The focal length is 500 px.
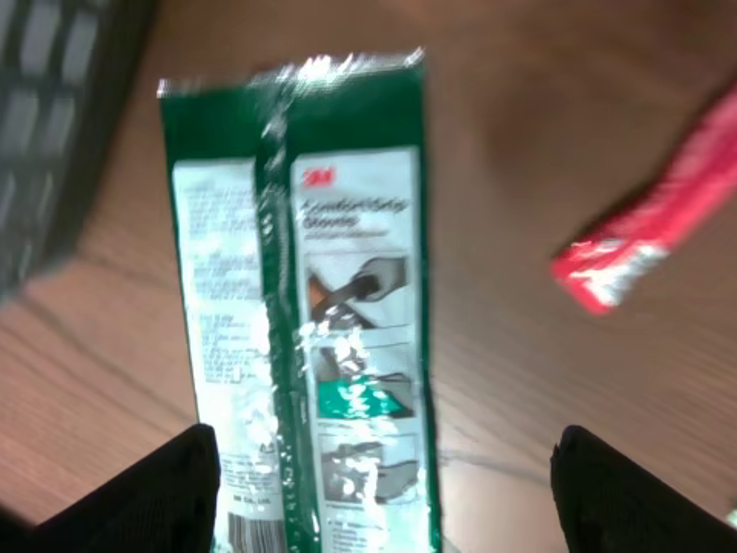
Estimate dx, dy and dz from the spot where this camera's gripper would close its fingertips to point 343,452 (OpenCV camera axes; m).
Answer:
(-0.016, 0.067, 0.190)

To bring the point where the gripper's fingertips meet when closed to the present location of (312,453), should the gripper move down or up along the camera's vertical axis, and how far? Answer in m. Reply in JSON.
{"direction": "down", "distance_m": 0.069}

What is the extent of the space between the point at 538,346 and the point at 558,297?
0.027 metres

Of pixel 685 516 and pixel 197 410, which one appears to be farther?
pixel 197 410

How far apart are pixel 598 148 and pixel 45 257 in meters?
0.291

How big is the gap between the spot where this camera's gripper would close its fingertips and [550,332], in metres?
0.181

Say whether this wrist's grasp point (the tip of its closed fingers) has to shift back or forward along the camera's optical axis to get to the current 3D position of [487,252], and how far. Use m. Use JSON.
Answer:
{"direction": "forward", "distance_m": 0.156}

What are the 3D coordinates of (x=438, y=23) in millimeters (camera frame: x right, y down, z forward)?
(34, -122, 240)

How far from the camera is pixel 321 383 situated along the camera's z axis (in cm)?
28.1

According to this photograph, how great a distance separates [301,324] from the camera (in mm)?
279

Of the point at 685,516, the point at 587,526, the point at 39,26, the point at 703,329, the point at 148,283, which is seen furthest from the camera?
the point at 148,283

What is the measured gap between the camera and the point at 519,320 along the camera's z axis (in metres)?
0.253

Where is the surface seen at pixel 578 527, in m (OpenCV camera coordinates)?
(0.036, 0.043, 0.083)

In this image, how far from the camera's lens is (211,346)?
29.3 centimetres

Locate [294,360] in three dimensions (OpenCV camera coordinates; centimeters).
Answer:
(-4.2, 4.7, 28.3)

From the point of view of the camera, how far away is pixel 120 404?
0.312 metres

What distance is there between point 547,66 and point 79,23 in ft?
0.687

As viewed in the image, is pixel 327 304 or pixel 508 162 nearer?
pixel 508 162

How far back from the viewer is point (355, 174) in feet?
0.852

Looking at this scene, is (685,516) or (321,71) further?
(321,71)

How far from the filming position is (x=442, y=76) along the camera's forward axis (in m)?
0.243

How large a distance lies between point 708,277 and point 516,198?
0.321ft

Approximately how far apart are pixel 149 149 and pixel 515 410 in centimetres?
24.6

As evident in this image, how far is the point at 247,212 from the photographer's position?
0.275m

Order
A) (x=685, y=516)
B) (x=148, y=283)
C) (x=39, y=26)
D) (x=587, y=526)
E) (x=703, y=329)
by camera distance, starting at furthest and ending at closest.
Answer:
(x=148, y=283)
(x=703, y=329)
(x=39, y=26)
(x=587, y=526)
(x=685, y=516)

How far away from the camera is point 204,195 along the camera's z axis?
0.279 m

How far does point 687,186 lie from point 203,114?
24.7 centimetres
